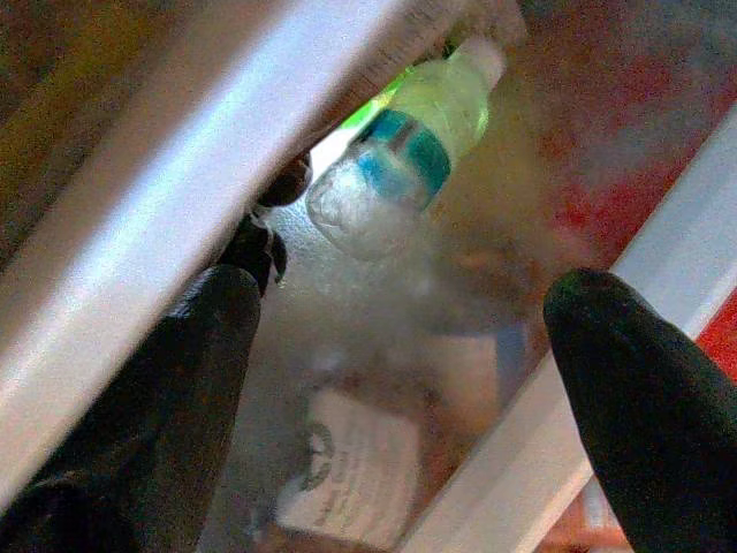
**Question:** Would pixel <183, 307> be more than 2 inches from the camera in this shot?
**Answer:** Yes

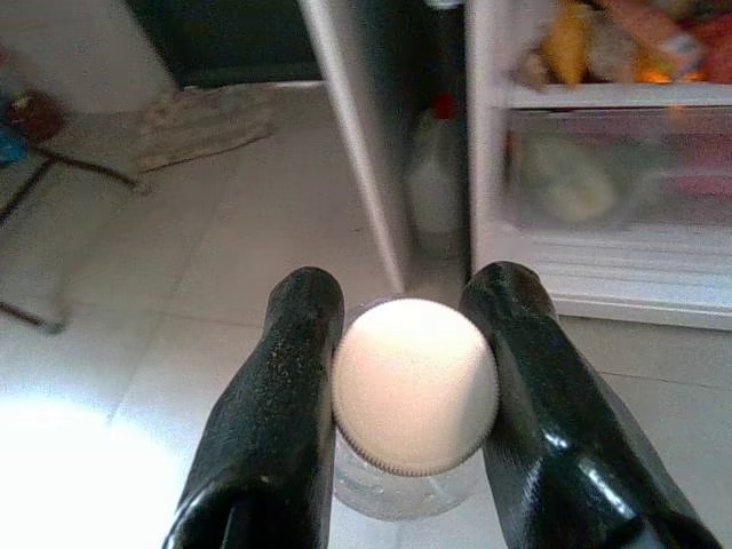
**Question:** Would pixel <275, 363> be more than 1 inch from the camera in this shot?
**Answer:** Yes

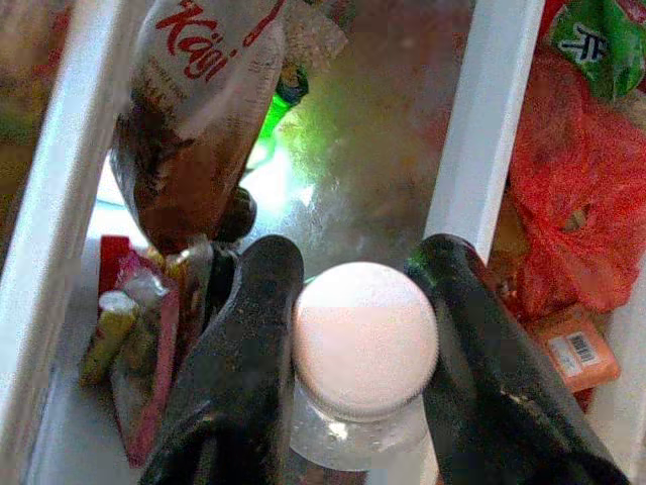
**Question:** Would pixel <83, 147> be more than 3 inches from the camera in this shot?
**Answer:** Yes

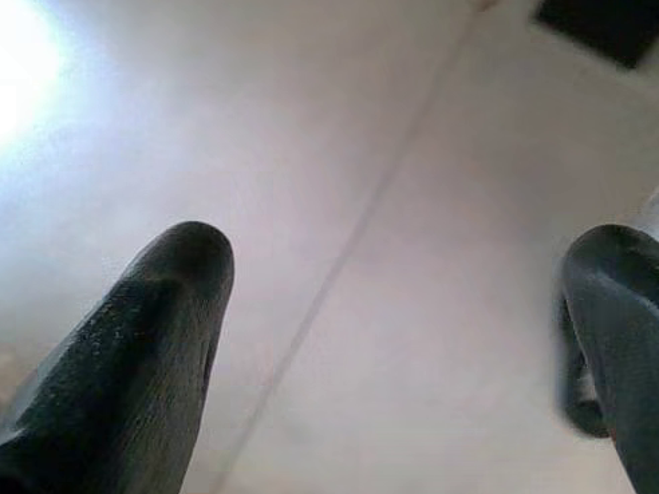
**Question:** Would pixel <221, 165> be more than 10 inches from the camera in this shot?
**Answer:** Yes

